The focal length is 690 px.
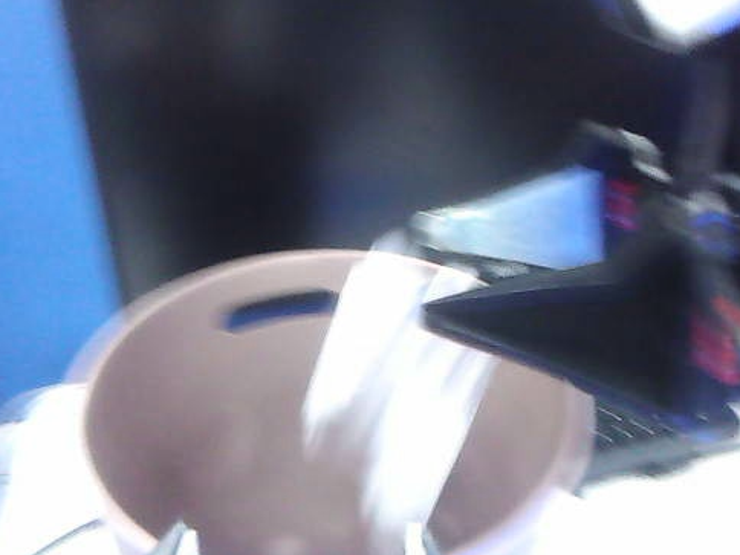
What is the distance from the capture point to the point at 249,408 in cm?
38.1

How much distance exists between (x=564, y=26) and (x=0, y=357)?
1.820 ft

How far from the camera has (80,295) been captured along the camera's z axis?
62.9cm

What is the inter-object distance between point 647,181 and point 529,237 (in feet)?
0.16

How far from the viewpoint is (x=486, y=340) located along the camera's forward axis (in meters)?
0.21

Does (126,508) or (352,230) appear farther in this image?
(352,230)

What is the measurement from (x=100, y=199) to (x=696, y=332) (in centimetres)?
37.1

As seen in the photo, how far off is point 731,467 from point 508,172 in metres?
0.32

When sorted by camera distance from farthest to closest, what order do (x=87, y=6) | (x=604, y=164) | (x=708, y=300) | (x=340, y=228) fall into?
(x=340, y=228) → (x=87, y=6) → (x=604, y=164) → (x=708, y=300)

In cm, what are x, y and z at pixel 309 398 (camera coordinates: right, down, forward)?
(-3.3, 6.7, 38.6)

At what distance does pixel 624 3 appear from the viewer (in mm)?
212

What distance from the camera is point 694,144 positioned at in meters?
0.22

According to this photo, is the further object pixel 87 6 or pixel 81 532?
pixel 81 532

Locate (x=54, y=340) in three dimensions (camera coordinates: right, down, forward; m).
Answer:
(-0.291, 0.058, 0.645)

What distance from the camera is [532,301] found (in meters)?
0.20

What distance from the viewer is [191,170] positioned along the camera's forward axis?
449mm

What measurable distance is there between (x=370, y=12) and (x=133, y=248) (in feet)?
0.72

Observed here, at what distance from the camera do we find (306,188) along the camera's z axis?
18.92 inches

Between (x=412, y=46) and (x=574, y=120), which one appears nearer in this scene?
(x=412, y=46)

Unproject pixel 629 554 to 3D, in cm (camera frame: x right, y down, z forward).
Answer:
(18.9, 20.2, 51.6)

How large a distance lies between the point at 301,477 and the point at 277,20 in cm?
26.9

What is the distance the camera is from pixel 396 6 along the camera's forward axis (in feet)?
1.42

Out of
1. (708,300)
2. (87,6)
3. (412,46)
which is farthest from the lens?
(412,46)
